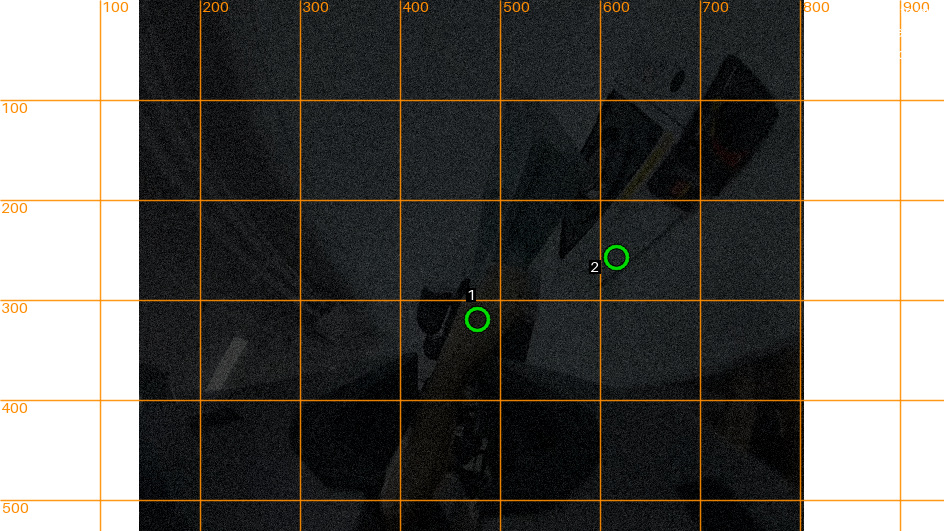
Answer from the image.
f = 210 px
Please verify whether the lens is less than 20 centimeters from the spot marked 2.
no
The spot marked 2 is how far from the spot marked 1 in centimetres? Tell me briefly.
Somewhere around 23.4 centimeters.
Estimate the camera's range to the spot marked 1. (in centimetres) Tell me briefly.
About 11.0 centimeters from the camera.
